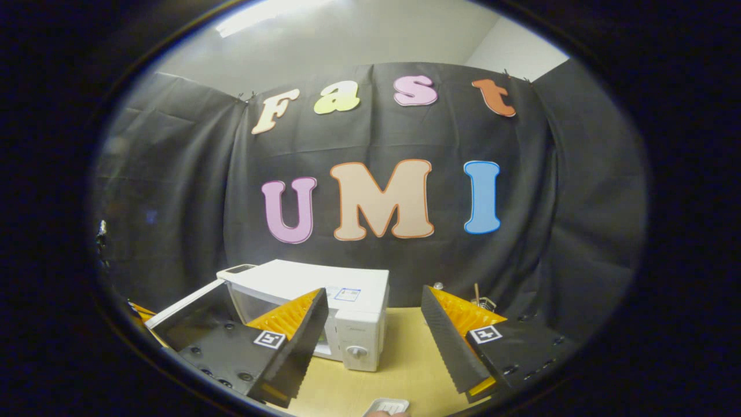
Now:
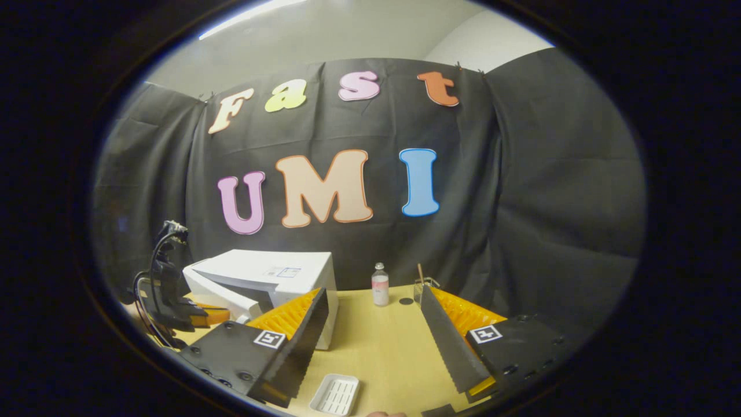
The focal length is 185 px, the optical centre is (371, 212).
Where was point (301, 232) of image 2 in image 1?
[354, 245]
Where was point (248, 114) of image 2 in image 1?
[295, 115]
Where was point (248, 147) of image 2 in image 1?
[297, 150]
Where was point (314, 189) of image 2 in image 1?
[372, 200]
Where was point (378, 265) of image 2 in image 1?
[437, 285]
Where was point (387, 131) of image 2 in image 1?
[450, 140]
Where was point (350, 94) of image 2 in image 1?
[407, 99]
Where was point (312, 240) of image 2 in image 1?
[366, 254]
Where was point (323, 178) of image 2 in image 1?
[383, 189]
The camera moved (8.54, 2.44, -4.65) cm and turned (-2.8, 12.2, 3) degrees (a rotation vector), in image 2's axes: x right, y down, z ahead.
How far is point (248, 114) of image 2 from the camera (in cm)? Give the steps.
In image 1: (295, 115)
Lens distortion: too large to triangulate
Depth by eye ≈ 63.9 cm
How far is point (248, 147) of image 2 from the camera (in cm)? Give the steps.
In image 1: (297, 150)
Lens distortion: too large to triangulate
Depth by eye ≈ 64.7 cm
